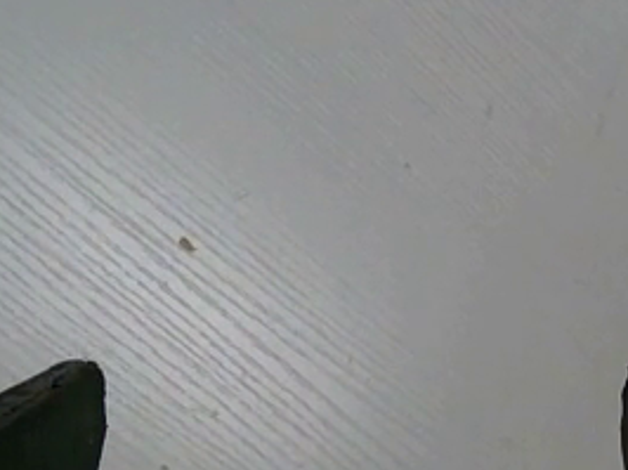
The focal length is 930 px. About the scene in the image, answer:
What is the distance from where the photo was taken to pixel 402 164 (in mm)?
387

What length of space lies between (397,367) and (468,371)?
3.4 centimetres

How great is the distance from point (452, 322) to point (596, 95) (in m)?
0.141

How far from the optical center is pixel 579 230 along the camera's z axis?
421mm

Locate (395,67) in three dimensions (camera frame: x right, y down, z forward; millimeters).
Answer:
(35, -70, 394)

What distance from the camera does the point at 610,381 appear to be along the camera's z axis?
0.412 m

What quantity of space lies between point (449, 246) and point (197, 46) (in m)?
0.130

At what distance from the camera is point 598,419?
406 millimetres

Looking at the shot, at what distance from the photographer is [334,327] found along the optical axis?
360 millimetres

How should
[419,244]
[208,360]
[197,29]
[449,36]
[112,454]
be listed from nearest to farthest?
[112,454] < [208,360] < [197,29] < [419,244] < [449,36]

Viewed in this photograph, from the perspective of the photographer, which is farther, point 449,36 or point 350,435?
point 449,36

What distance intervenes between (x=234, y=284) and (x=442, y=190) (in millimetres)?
103

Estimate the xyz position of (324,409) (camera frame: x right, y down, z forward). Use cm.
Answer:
(0.5, 6.7, 35.2)

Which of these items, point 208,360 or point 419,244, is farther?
point 419,244

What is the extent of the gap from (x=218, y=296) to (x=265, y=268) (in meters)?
0.022

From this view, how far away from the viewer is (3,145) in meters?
0.322

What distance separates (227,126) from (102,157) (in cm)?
4.9

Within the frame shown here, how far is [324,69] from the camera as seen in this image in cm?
38.0

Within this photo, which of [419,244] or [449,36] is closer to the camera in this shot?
[419,244]

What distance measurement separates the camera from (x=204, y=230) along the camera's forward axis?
0.346 meters

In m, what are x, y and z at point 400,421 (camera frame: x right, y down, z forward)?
(0.035, 0.074, 0.364)

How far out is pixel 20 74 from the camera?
329mm

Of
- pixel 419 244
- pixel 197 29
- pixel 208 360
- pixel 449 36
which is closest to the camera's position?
pixel 208 360
